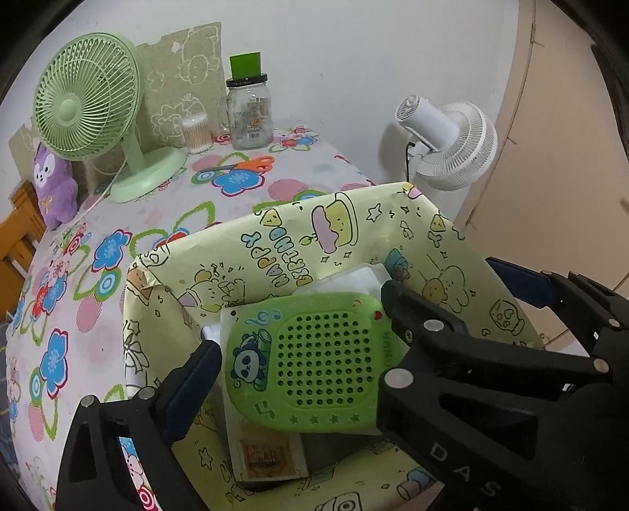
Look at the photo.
[INFO] relative depth point [193, 219] wrt point [429, 450]: 23.5 cm
[INFO] point [302, 191]–point [429, 450] distance: 31.1 cm
[INFO] viewer distance to point [448, 348]: 6.1 cm
[INFO] depth reading for point [302, 191]: 30.8 cm
[INFO] point [206, 255] range from camera: 12.8 cm
[INFO] distance from camera to point [291, 320]: 12.2 cm
[INFO] point [254, 352]–point [206, 255] distance: 6.0 cm
